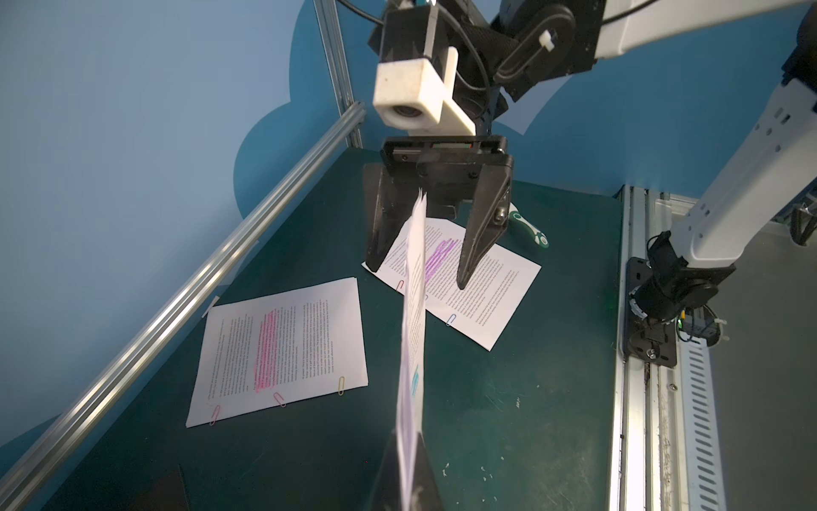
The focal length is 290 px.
Query: To end up at the pink-banded document at pixel column 283, row 348, should the purple-banded document at pixel column 487, row 288 be nudged left or right? Format: JSON
Result: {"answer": "left"}
Query: Does the pink-banded document at pixel column 283, row 348 measure less than 12 inches in width? Format: JSON
Result: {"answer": true}
